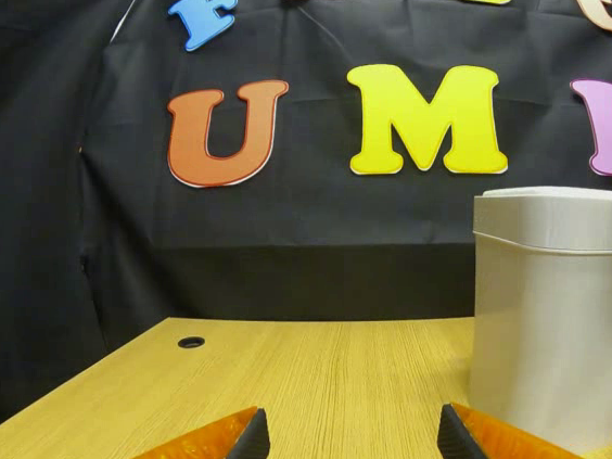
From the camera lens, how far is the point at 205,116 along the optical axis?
2.438 feet

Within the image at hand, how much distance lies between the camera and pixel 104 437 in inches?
10.88

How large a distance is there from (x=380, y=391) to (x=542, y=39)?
97.8cm

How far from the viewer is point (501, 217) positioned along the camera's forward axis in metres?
0.250

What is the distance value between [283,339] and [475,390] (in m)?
0.365

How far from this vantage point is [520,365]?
0.679 ft

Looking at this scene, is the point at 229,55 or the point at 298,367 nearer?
the point at 298,367

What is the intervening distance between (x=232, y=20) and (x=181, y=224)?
60.9cm

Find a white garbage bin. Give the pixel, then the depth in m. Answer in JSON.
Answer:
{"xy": [579, 307], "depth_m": 0.183}

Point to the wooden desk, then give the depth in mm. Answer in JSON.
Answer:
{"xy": [317, 383], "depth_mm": 417}

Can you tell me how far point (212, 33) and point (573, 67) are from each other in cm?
91.0

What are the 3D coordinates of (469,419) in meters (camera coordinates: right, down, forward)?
(0.063, 0.085, 0.107)

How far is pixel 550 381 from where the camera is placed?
0.629ft

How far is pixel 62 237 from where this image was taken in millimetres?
678

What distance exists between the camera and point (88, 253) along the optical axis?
0.730 meters

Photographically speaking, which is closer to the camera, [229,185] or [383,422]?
[383,422]

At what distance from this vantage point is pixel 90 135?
728mm

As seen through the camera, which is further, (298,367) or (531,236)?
(298,367)

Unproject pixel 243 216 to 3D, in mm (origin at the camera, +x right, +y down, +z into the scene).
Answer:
(-131, -33, 717)
